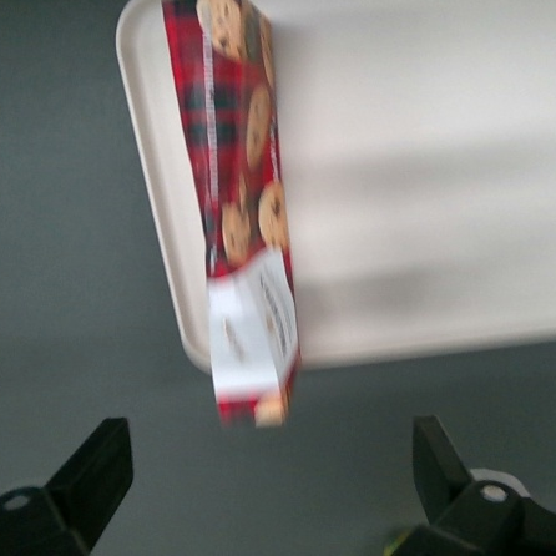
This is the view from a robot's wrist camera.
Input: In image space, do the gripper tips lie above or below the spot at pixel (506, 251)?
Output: Below
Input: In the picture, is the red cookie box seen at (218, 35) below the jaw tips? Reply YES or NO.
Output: NO
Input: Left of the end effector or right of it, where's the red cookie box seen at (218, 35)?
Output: Left
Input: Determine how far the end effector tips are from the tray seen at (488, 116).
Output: Approximately 253 mm
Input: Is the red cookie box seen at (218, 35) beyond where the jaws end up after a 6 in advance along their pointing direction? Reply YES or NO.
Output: NO
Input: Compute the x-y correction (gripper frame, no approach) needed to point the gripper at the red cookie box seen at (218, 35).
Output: 28 mm left, then 148 mm up
